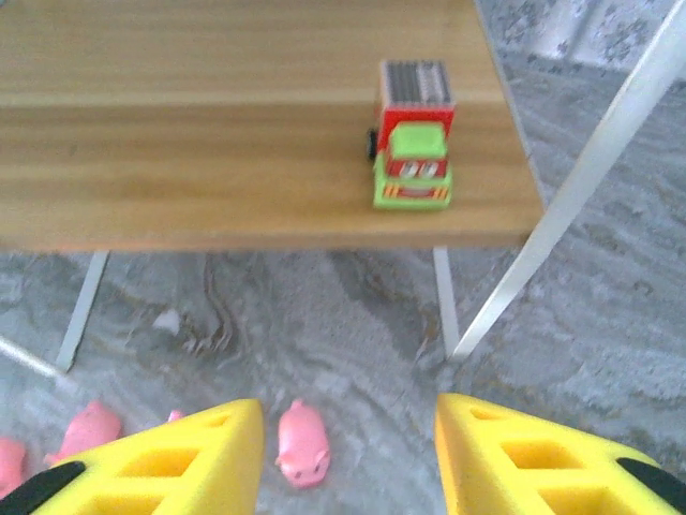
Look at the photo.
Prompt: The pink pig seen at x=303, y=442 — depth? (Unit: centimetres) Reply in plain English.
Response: Along the camera's viewing axis, the pink pig seen at x=303, y=442 is 25.0 cm out.

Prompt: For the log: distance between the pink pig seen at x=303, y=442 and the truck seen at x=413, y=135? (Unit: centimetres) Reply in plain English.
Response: The straight-line distance between the pink pig seen at x=303, y=442 and the truck seen at x=413, y=135 is 19.0 cm.

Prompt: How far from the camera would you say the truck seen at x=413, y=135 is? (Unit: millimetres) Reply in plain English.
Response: The truck seen at x=413, y=135 appears at a camera distance of 153 mm.

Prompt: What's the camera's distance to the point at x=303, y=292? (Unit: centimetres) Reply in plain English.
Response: The point at x=303, y=292 lies at roughly 33.1 cm from the camera.

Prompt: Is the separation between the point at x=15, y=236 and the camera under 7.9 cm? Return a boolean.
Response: false

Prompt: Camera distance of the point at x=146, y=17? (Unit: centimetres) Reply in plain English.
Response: Along the camera's viewing axis, the point at x=146, y=17 is 24.6 cm out.

